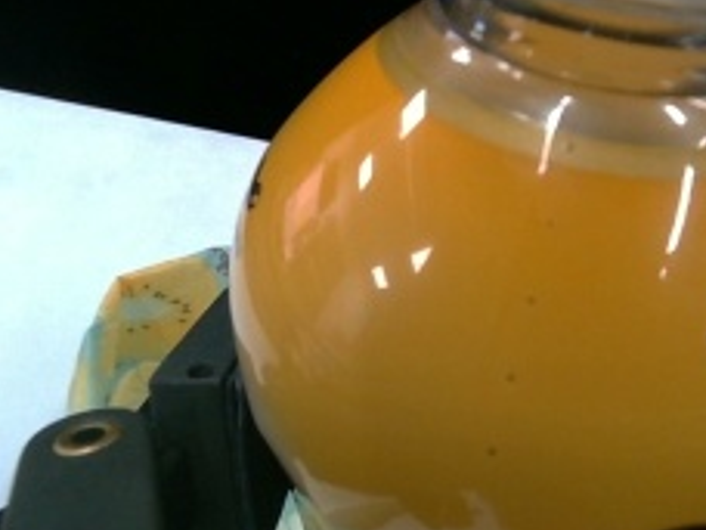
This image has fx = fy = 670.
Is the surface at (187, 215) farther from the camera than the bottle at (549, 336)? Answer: Yep.
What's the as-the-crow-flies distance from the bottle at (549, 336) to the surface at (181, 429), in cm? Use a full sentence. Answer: The direct distance between the bottle at (549, 336) and the surface at (181, 429) works out to 4.5 centimetres.
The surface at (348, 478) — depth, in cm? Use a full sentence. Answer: In camera coordinates, the surface at (348, 478) has a depth of 6.2 centimetres.
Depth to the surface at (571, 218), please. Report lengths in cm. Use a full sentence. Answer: The range from the camera to the surface at (571, 218) is 4.9 centimetres.
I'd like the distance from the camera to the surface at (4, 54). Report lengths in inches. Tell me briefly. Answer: The surface at (4, 54) sits 52.6 inches from the camera.
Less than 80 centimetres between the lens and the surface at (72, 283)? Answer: Yep.
